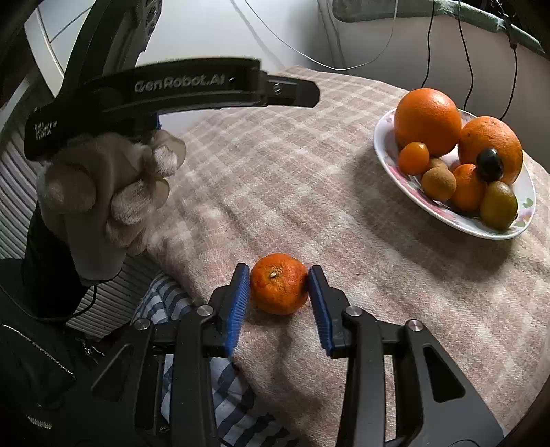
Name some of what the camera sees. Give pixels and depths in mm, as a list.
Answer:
- shallow floral plate [388, 151]: 157 mm

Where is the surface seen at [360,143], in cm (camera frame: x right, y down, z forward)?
(9.2, -8.1, 21.0)

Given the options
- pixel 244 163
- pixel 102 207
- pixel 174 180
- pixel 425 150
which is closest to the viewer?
pixel 102 207

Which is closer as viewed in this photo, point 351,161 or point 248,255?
point 248,255

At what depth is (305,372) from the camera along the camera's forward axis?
102 mm

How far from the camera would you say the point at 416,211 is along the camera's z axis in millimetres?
142

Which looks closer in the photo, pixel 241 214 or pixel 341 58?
pixel 241 214

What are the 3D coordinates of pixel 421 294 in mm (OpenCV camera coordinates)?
(93, 50, 107)

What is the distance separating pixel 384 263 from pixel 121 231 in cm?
17.1

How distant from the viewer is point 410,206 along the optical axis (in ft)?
0.482

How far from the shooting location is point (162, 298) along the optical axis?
0.599 ft

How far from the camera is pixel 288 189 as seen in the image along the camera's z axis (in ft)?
0.643

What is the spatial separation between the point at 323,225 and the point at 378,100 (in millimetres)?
236

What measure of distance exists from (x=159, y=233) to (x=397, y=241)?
23.1 cm

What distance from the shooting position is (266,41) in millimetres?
374

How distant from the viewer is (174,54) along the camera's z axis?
0.956ft

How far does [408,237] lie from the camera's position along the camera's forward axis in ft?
0.437

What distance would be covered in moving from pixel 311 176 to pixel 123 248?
6.70 inches
